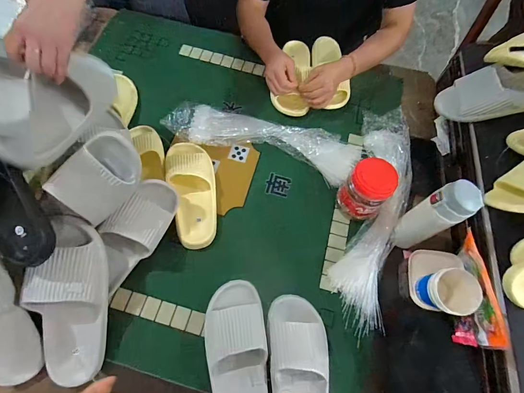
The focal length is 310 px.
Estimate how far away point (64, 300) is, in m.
0.490
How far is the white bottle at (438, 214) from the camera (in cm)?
56.8
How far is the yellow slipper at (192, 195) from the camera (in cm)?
68.3
